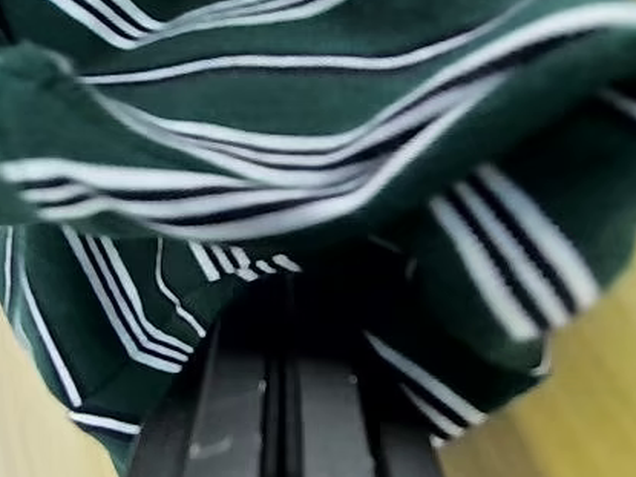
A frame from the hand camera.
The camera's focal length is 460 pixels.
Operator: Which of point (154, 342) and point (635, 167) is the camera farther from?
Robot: point (154, 342)
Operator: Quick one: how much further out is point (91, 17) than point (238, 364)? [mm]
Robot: 35 millimetres
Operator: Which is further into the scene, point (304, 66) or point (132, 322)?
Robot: point (132, 322)
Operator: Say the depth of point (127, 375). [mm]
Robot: 107 millimetres
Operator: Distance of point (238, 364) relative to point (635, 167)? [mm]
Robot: 62 millimetres
